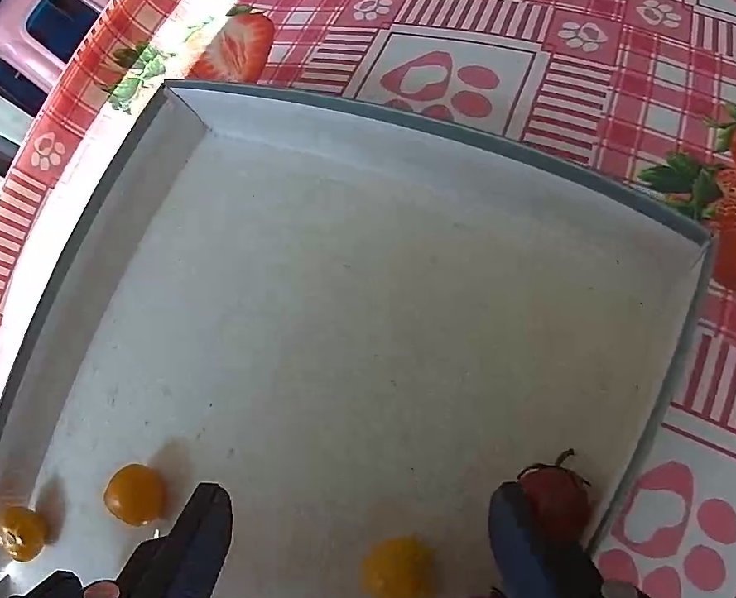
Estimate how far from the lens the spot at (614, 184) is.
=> Depth: 117mm.
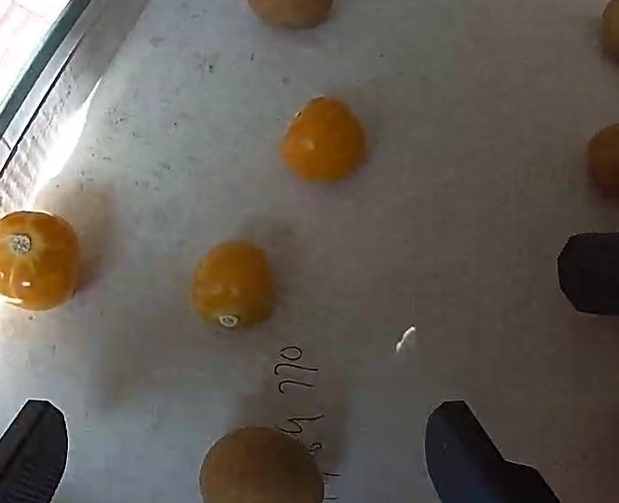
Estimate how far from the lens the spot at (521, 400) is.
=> Depth: 141mm.
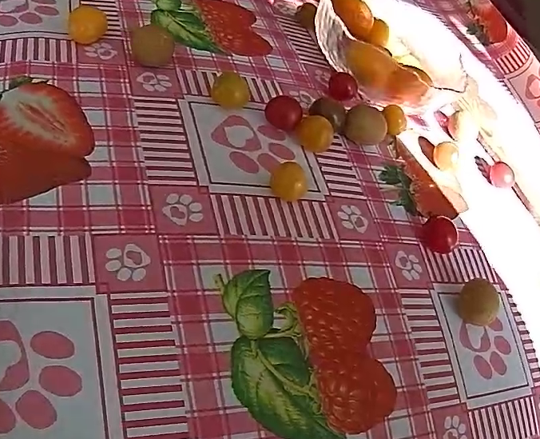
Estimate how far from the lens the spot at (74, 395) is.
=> Depth: 160mm.
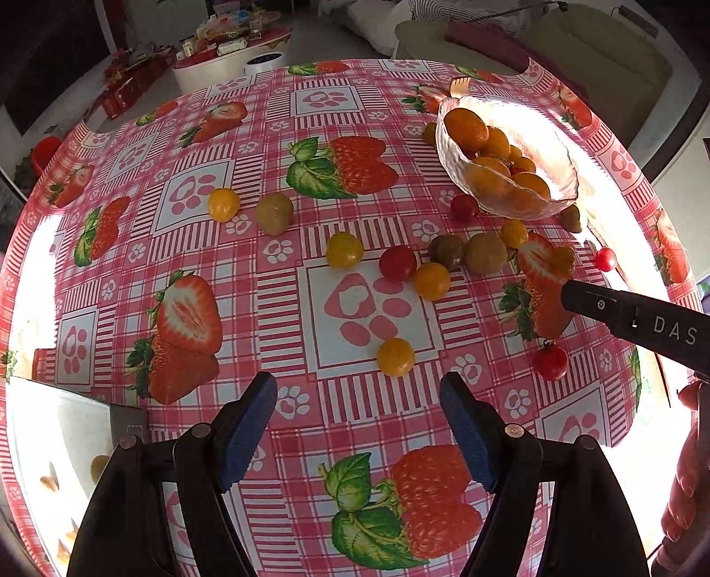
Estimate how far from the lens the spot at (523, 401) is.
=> Depth: 134mm.
